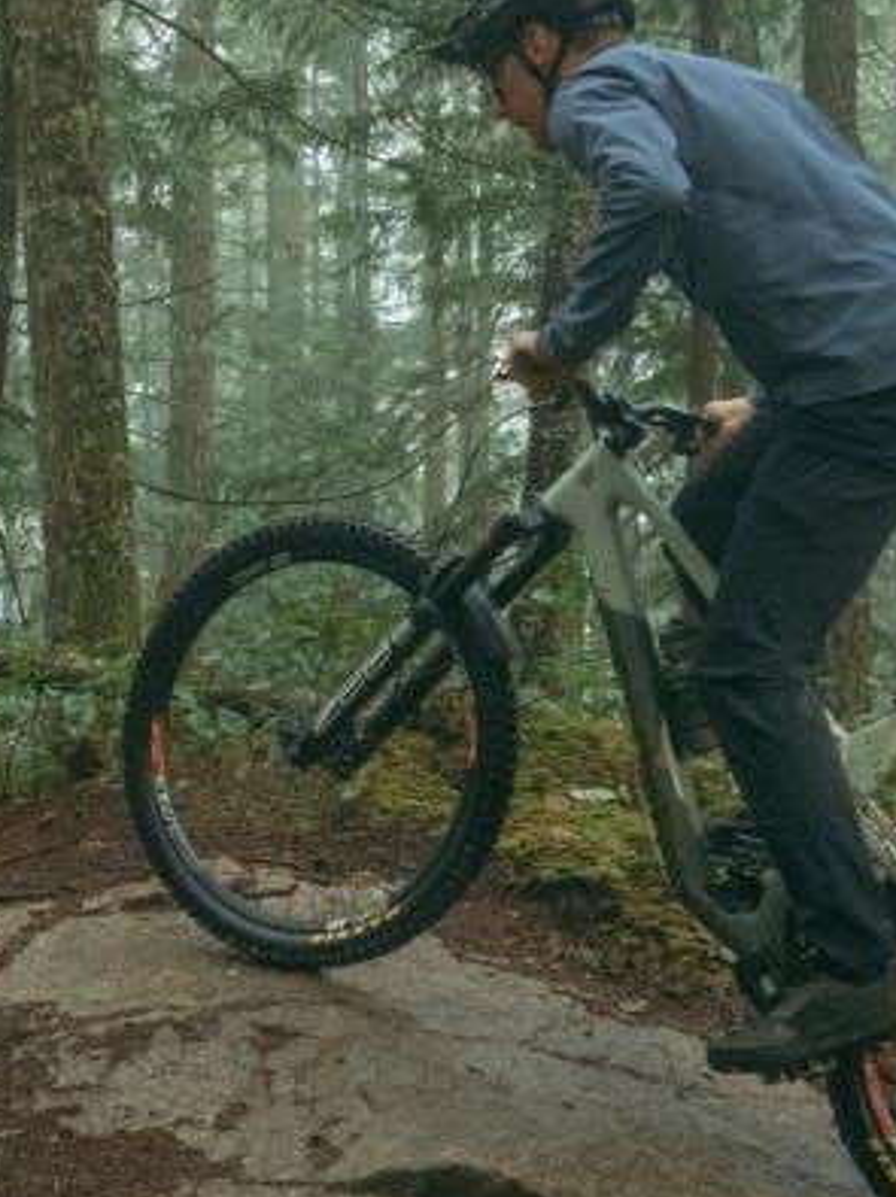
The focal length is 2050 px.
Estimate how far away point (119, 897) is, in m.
6.203
